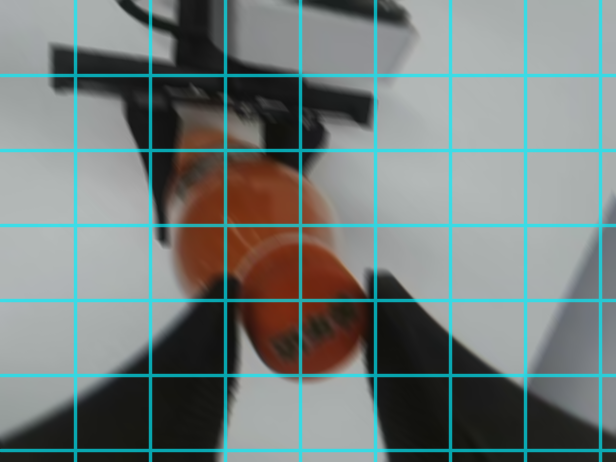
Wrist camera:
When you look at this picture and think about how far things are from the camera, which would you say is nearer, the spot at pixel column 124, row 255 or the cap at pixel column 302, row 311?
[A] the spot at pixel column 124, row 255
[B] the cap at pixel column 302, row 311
[B]
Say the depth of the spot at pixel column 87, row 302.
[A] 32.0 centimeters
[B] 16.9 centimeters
[A]
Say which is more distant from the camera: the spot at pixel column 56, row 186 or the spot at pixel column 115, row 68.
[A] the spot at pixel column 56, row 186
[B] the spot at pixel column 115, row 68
[A]
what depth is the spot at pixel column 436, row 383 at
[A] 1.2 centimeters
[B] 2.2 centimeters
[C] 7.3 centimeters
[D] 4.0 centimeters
[C]
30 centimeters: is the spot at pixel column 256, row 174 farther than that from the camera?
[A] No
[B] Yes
[A]
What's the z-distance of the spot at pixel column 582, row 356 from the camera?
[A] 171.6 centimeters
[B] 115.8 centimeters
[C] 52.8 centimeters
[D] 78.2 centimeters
[C]
